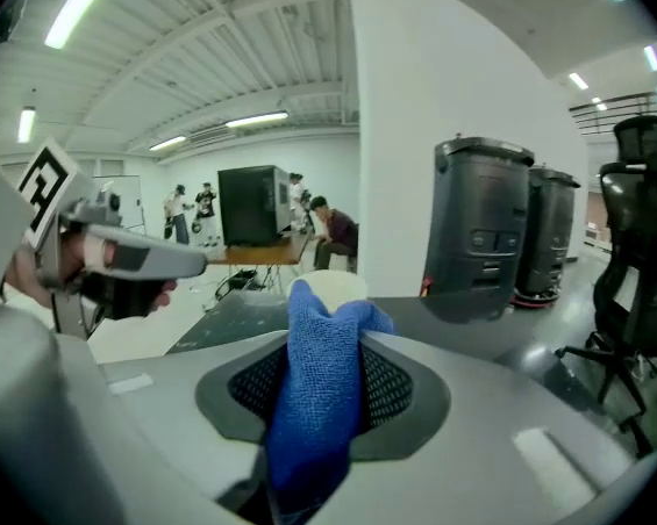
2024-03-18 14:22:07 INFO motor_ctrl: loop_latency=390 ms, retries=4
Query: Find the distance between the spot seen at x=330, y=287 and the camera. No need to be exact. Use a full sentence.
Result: The spot seen at x=330, y=287 appears at a camera distance of 0.2m.
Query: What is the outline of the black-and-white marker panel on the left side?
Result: Square
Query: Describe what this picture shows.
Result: A wide-angle view from a gripper holding a blue cloth in a white room, with large dark bins, a black office chair, and several people in the background.
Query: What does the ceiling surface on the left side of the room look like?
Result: It is white and ribbed, with parallel lines running along it.
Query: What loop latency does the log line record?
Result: 390 ms
